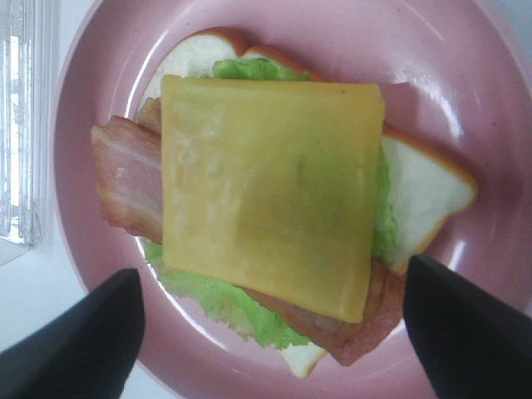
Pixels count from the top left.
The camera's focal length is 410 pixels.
Is the cheese more than 60 millimeters wide from edge to edge? Format: JSON
Answer:
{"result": true}
On screen, must the cheese move down or up to reach the plate located at (450, 72)? Format: JSON
Answer:
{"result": "up"}
In the photo, is the cheese right or left of the sandwich? Format: JSON
Answer:
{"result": "left"}
quick one: does the plate located at (450, 72) move right or left to get to the cheese? Format: JSON
Answer:
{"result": "left"}
For reaching the sandwich, does the plate located at (450, 72) go up or down in the picture? Format: JSON
Answer:
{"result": "down"}
